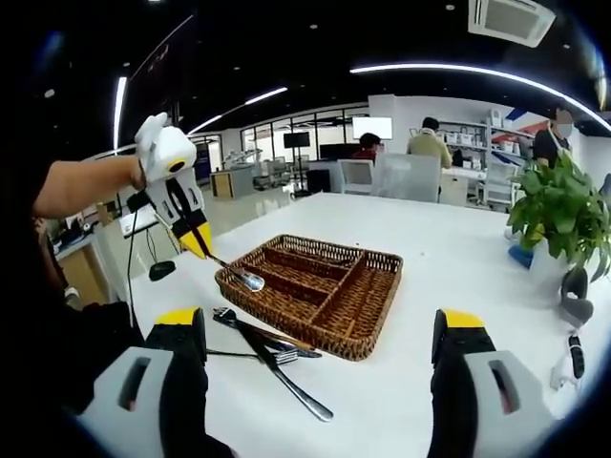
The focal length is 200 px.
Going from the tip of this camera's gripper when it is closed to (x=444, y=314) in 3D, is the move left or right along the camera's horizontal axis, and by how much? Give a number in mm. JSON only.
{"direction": "right", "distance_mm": 54}

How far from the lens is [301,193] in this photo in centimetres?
502.2

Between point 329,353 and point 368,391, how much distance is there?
0.093m

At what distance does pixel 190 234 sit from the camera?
0.774ft

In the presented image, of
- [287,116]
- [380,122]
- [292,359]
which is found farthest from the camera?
[287,116]

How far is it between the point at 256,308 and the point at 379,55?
3.919m

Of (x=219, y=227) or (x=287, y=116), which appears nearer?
(x=219, y=227)

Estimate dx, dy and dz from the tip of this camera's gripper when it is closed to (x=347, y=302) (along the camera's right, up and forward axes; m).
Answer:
(0.051, -0.103, 0.241)

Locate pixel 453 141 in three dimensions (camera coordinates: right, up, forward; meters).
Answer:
(3.258, 1.911, 3.673)

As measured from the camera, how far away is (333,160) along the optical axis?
4719 millimetres

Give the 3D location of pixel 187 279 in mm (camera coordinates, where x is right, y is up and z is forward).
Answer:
(-360, -159, 465)

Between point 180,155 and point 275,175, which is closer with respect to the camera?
point 180,155

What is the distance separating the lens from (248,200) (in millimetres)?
4801

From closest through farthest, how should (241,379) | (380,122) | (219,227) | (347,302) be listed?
(241,379) < (347,302) < (380,122) < (219,227)

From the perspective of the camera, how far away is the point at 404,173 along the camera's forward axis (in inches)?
46.73

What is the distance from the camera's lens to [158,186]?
204 millimetres

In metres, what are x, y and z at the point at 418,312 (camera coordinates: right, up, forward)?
(0.201, -0.177, 0.331)

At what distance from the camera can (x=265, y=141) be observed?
5599 millimetres

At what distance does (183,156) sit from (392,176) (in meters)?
1.254

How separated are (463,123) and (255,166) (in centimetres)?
572.2

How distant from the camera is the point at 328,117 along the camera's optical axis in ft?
17.115

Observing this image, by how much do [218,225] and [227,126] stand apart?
3851mm

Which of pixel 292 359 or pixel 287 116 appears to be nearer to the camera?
pixel 292 359

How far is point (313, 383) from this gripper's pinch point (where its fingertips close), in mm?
186

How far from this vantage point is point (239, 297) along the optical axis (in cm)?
35.6

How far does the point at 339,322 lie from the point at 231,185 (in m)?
5.235

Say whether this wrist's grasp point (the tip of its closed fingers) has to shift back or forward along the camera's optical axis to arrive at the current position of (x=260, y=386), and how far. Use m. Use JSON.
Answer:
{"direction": "forward", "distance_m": 0.073}
